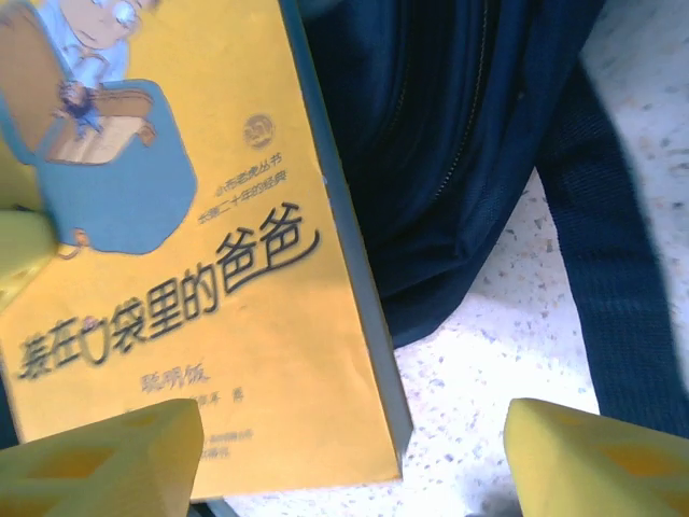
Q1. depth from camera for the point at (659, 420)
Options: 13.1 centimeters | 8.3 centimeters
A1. 13.1 centimeters

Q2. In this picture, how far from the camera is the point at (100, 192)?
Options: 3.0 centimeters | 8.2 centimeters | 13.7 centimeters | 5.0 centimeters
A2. 13.7 centimeters

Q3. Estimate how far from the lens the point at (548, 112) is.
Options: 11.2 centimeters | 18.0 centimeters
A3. 11.2 centimeters

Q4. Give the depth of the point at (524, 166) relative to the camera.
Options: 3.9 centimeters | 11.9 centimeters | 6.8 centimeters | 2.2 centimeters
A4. 11.9 centimeters

